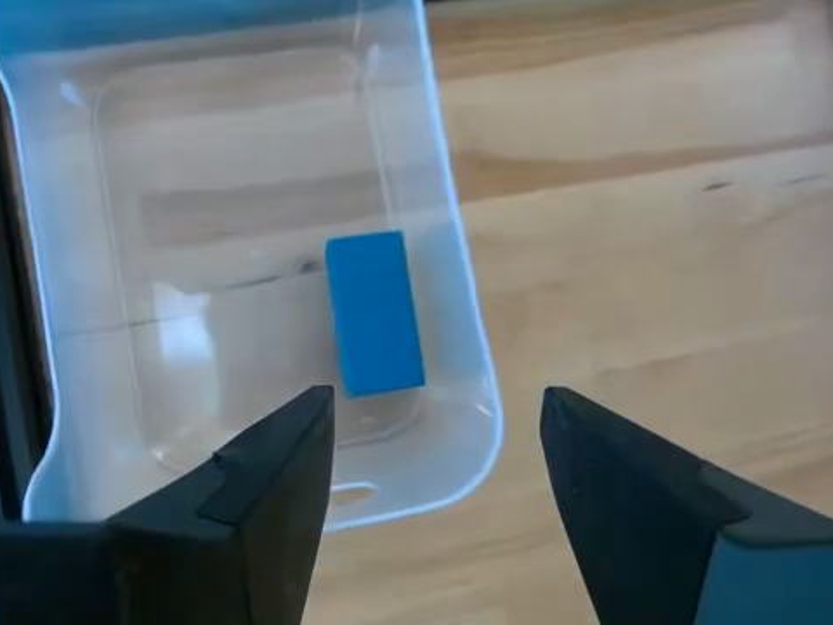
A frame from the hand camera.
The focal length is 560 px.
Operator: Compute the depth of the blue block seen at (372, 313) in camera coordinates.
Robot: roughly 0.217 m
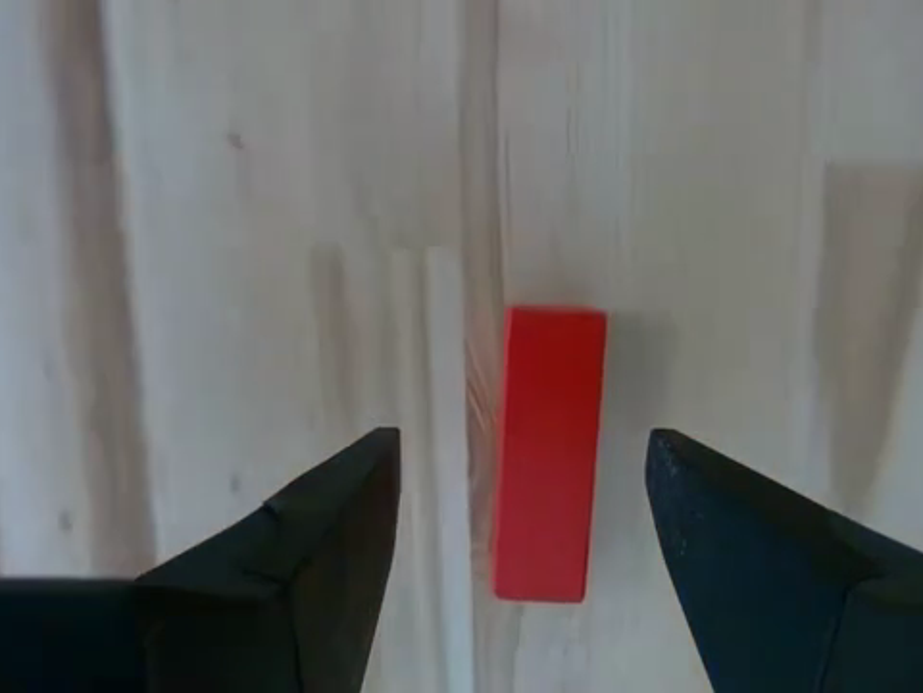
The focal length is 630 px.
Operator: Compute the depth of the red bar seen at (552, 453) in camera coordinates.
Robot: roughly 0.141 m
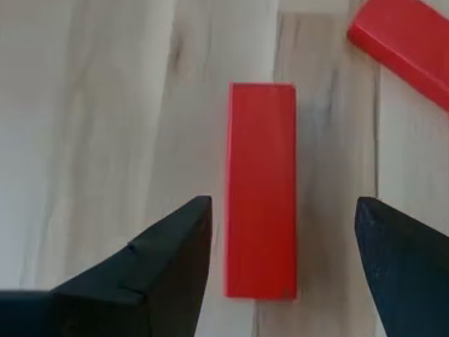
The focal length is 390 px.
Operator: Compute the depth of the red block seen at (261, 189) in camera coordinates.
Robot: roughly 0.135 m
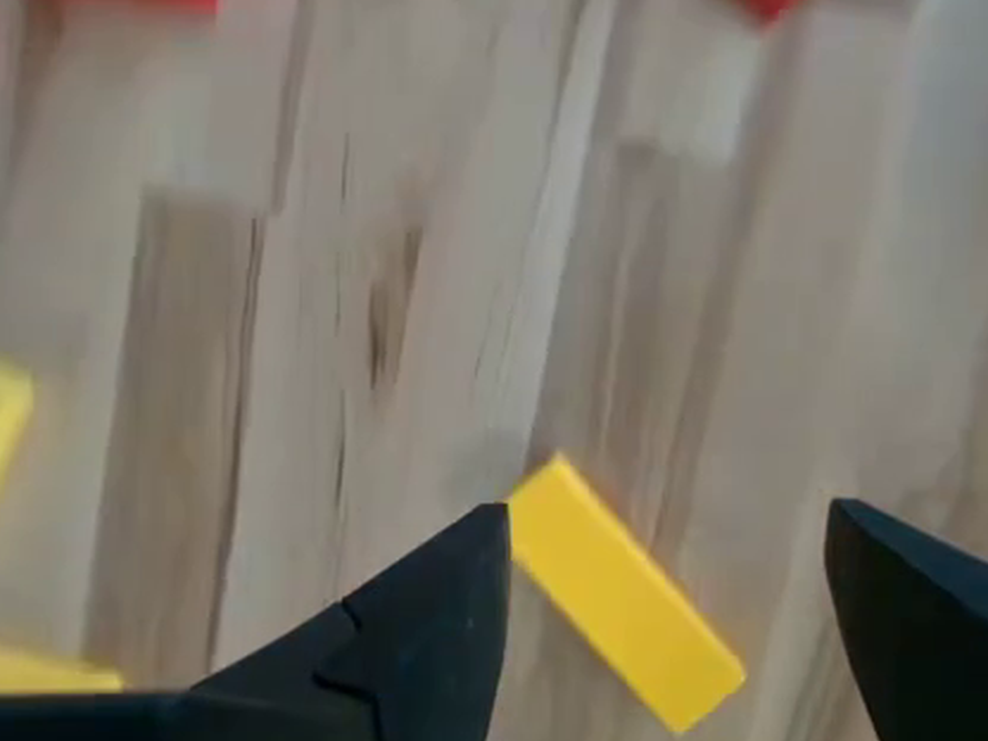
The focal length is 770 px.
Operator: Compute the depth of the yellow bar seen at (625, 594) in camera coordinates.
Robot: roughly 0.233 m
